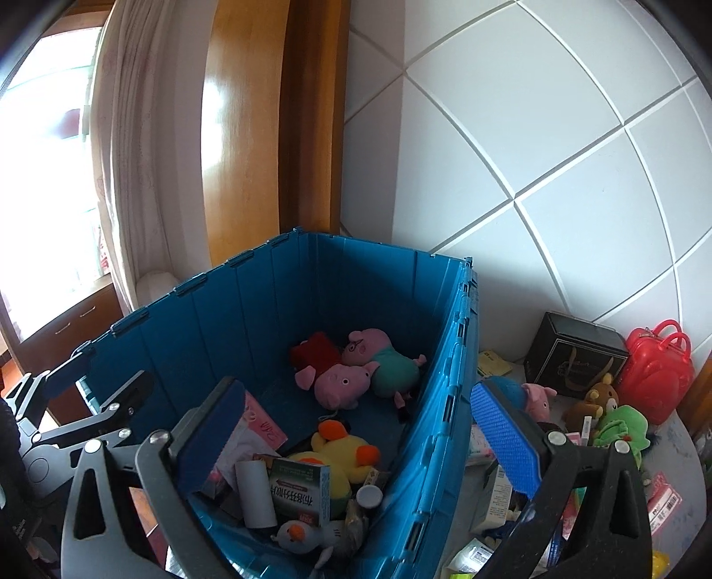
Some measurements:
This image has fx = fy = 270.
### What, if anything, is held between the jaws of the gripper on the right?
The gripper on the right does not appear to be holding anything.

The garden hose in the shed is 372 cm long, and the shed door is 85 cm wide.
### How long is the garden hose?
372 cm

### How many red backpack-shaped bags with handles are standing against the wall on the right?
one

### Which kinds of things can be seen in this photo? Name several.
a bin, plush toys, boxes, a bag, a curtain, gripper jaws

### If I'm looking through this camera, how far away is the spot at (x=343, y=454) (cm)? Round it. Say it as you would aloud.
thirty-nine centimetres

